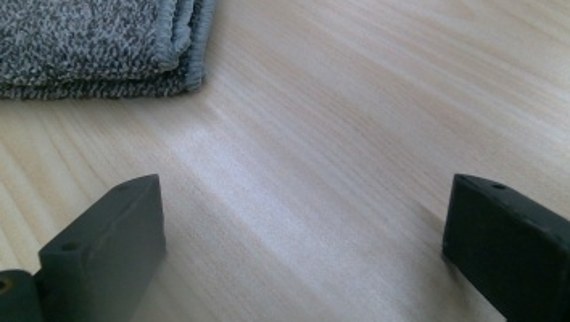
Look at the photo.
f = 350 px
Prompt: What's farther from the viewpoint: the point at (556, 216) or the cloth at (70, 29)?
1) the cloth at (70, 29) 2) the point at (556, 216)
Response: 1

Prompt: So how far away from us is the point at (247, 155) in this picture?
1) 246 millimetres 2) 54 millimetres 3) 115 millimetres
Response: 3

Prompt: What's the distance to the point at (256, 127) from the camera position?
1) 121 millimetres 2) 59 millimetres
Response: 1

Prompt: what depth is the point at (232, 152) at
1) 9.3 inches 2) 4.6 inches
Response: 2

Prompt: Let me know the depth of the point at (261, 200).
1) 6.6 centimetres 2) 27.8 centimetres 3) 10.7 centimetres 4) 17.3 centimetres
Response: 3

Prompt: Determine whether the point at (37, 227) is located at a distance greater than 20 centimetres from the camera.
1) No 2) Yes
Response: 1

